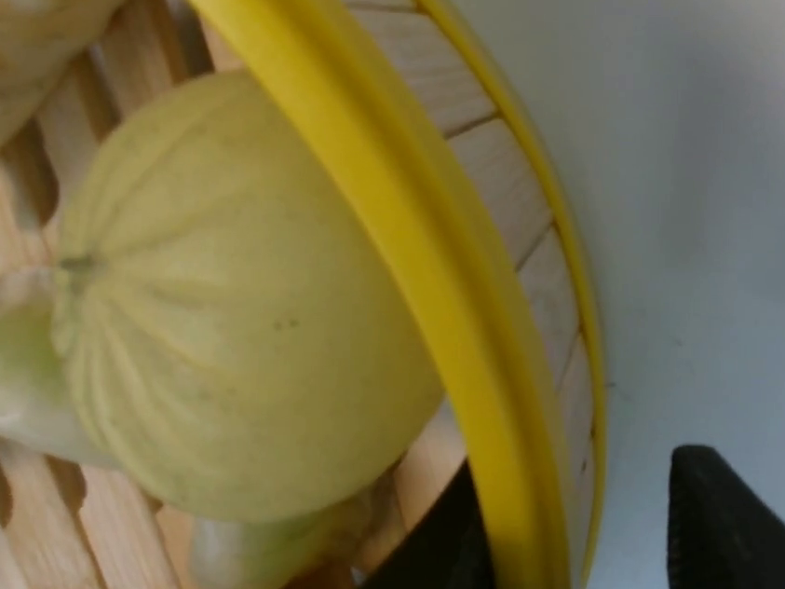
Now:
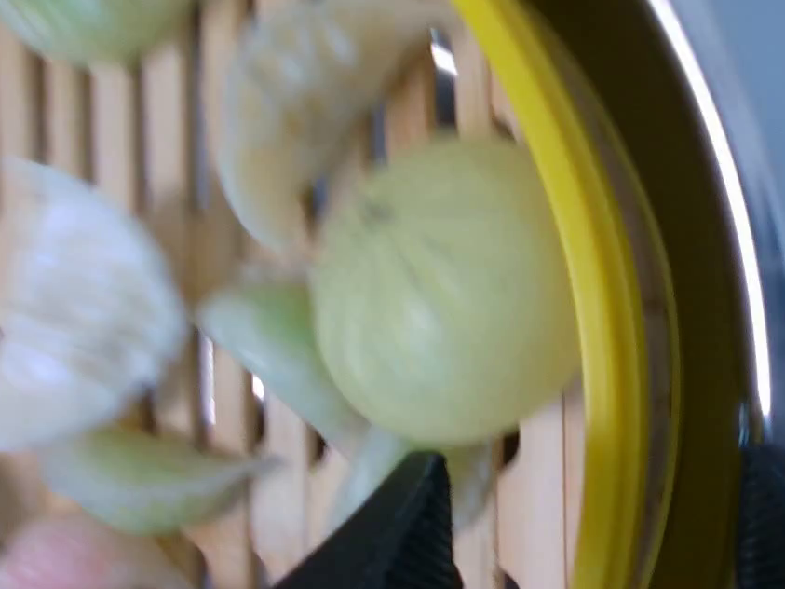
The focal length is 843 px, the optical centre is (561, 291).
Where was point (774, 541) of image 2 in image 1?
on the gripper
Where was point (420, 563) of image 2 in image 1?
on the gripper
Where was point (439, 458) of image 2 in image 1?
on the gripper
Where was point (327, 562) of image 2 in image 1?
on the gripper
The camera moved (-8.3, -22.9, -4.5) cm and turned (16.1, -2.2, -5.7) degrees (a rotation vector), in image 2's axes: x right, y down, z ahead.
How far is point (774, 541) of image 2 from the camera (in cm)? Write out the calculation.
Same point in image 1: it moves with the camera, so can't triangulate
Depth ≈ 10.1 cm
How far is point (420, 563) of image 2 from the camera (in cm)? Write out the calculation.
Same point in image 1: it moves with the camera, so can't triangulate
Depth ≈ 10.5 cm
